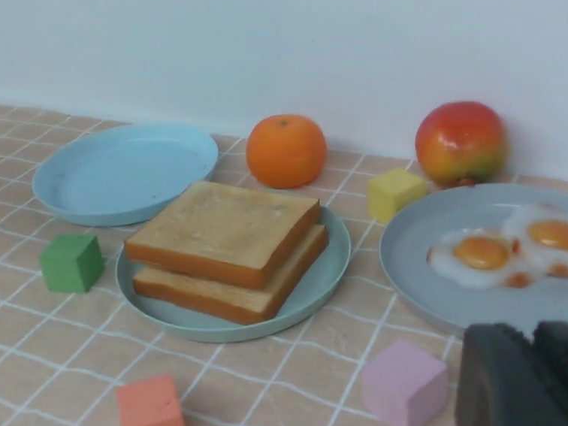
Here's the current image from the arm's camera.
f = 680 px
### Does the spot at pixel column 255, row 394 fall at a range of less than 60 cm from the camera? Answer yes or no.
yes

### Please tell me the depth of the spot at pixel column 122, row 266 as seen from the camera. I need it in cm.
Roughly 54.3 cm.

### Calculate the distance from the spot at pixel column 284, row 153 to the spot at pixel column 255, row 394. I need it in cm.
Around 25.6 cm, point to point.

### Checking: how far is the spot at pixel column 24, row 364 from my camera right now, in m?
About 0.480 m from the camera.

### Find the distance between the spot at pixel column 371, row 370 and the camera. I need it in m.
About 0.398 m from the camera.

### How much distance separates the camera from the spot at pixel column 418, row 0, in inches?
I'd say 23.9 in.

